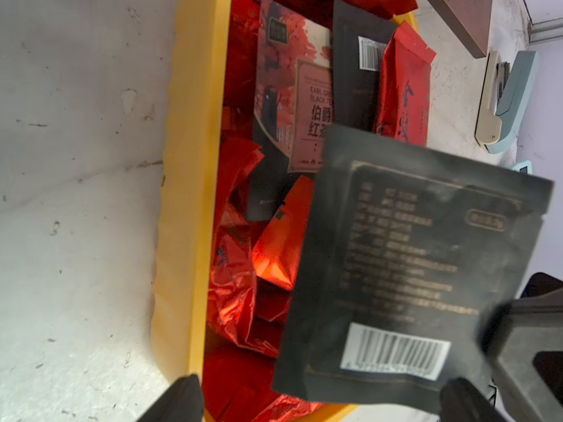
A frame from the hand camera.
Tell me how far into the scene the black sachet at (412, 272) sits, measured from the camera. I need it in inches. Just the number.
4.3
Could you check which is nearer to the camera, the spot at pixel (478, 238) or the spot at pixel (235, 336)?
spot at pixel (478, 238)
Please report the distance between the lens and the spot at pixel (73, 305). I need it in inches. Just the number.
6.5
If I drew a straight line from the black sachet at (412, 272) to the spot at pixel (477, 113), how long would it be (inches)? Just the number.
19.4
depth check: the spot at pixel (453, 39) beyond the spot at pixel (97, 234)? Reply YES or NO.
YES.
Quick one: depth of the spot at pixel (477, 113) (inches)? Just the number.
19.4
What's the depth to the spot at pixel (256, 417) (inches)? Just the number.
6.3
